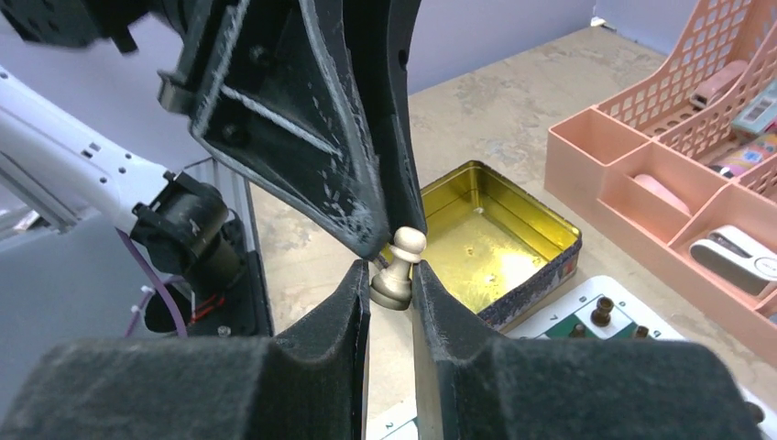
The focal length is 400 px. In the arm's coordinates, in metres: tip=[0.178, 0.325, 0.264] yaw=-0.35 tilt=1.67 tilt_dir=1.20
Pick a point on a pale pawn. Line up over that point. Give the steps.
Pale pawn: at (389, 292)
Going straight down, the gripper lands at: (391, 267)
Error right in the image ≈ 0.001 m
Error up in the image ≈ -0.018 m
Image right, in the arm's axes = (cos(yaw), sin(yaw)) = (cos(-0.35), sin(-0.35)) = (0.939, -0.343)
Image up, in the arm's axes = (-sin(yaw), cos(yaw)) = (0.343, 0.939)
Move = error right · image right + error up · image up = 0.001 · (0.939, -0.343) + (-0.018) · (0.343, 0.939) = (-0.005, -0.017) m
Target = tip + move = (0.178, 0.325) + (-0.005, -0.017) = (0.173, 0.308) m
Length of the move = √((-0.005)² + (-0.017)²) = 0.018 m
Lined up before the move (within 0.02 m)? 0.018 < 0.02, so yes
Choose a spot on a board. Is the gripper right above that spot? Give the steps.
Board: at (552, 323)
Going straight down, the gripper lands at: (391, 267)
Error right in the image ≈ 0.101 m
Error up in the image ≈ 0.107 m (as if seen from straight overhead; perspective puts the point's pixel below the landing spot)
Image right, in the arm's axes = (cos(yaw), sin(yaw)) = (cos(-0.35), sin(-0.35)) = (0.939, -0.343)
Image up, in the arm's axes = (-sin(yaw), cos(yaw)) = (0.343, 0.939)
Move = error right · image right + error up · image up = 0.101 · (0.939, -0.343) + 0.107 · (0.343, 0.939) = (0.132, 0.066) m
Target = tip + move = (0.178, 0.325) + (0.132, 0.066) = (0.310, 0.391) m
Length of the move = √(0.132² + 0.066²) = 0.148 m
Lined up (within 0.02 m)? 0.148 ≥ 0.02, so no
